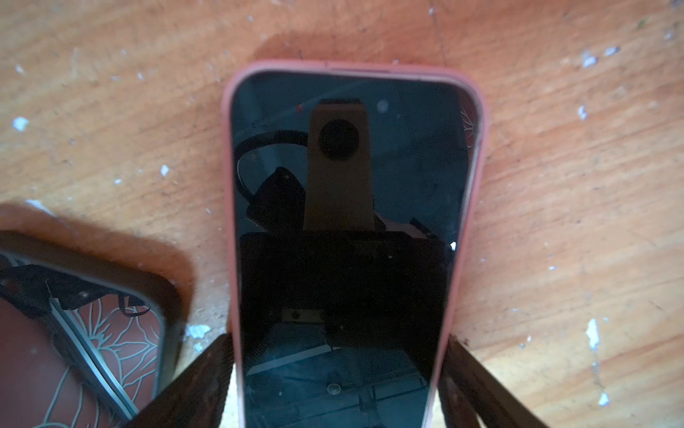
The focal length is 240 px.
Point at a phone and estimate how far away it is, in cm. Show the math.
Position in the image: (378, 290)
Endpoints: (227, 244), (465, 244)
Span in the image = 465 − 227 = 238 px
Physical span ≈ 8.1 cm
Depth = focal length × physical span ÷ span in the image = 240 × 8.1 ÷ 238 = 8.2 cm
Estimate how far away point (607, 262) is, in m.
0.089
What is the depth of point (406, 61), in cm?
7.4
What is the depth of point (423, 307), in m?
0.083
